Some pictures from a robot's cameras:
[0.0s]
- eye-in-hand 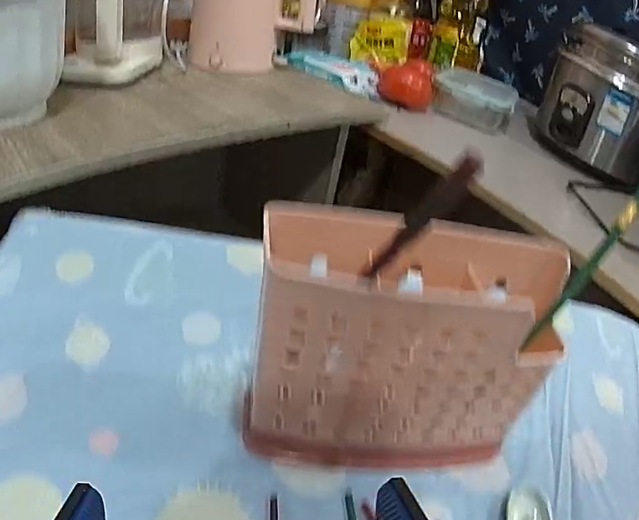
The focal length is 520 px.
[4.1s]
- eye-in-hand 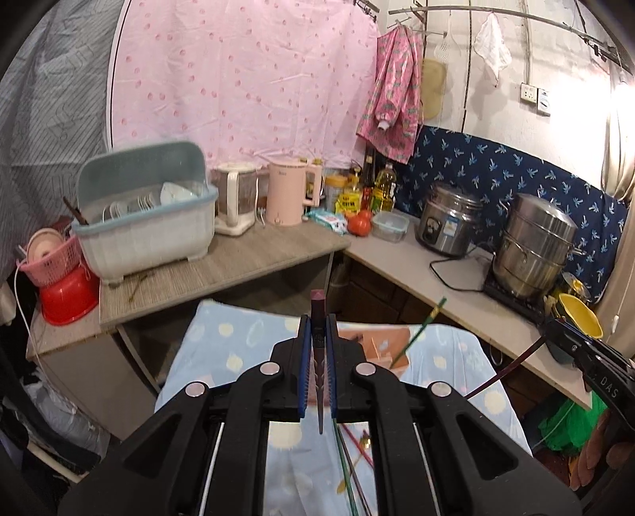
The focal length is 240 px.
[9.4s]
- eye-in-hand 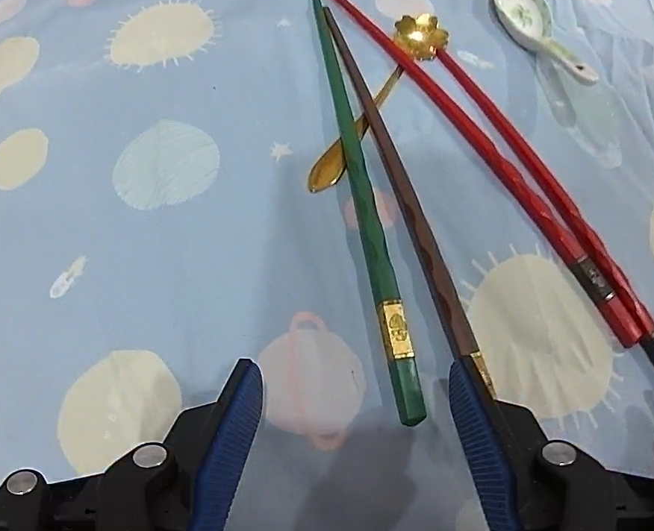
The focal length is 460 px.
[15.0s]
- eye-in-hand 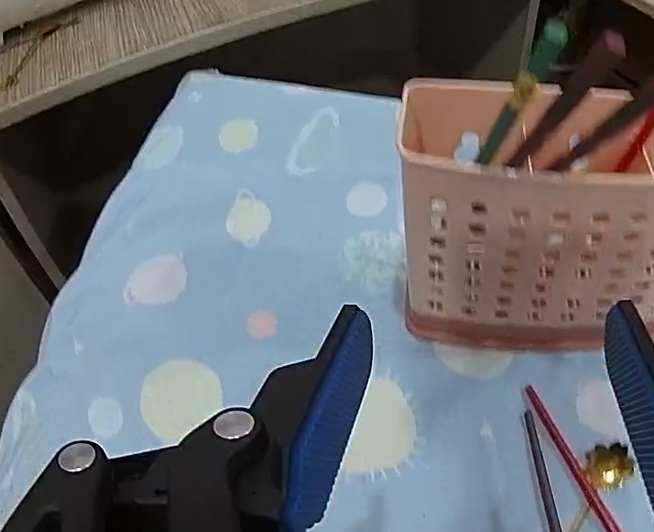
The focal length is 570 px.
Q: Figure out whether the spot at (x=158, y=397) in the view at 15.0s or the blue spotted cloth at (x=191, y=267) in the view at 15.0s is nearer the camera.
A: The spot at (x=158, y=397) in the view at 15.0s, it seems.
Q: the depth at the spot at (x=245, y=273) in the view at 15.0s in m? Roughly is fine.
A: Depth: 0.38 m.
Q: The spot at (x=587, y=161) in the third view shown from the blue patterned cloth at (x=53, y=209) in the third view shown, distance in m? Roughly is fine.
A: roughly 0.24 m
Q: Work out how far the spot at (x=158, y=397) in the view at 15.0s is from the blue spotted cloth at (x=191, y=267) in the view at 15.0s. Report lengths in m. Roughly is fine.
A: It's about 0.10 m.
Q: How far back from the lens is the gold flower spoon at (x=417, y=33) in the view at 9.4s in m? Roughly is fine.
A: It's about 0.20 m away.
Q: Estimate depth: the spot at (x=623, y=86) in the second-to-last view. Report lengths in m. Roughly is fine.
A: Roughly 0.20 m.
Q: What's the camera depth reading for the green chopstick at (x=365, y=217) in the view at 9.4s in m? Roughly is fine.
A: Close to 0.16 m.
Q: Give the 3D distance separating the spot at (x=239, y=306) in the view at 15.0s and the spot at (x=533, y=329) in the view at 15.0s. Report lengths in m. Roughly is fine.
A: About 0.18 m, straight-line.
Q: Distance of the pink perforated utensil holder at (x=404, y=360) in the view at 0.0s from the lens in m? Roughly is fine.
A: The pink perforated utensil holder at (x=404, y=360) in the view at 0.0s sits about 0.26 m away.
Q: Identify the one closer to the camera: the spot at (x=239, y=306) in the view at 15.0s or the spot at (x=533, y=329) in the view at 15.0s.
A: The spot at (x=533, y=329) in the view at 15.0s is closer to the camera.
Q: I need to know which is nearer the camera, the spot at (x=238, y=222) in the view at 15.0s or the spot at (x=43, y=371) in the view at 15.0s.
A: The spot at (x=43, y=371) in the view at 15.0s, it seems.
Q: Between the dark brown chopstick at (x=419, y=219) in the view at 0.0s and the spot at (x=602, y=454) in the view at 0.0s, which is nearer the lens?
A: I'd say the dark brown chopstick at (x=419, y=219) in the view at 0.0s.
